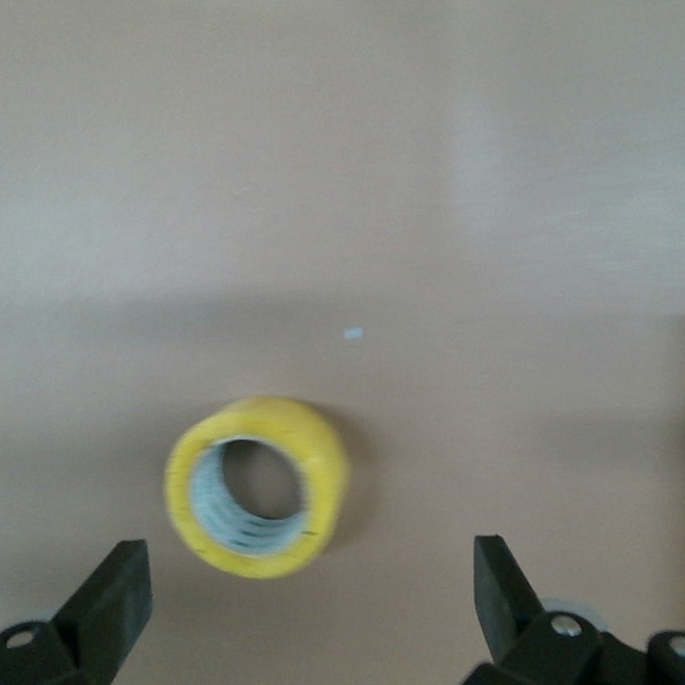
- end effector lateral offset to the tape @ (243, 543): 2.3 inches left
- TCP to the tape @ (243, 543) along tool axis: 7.4 inches
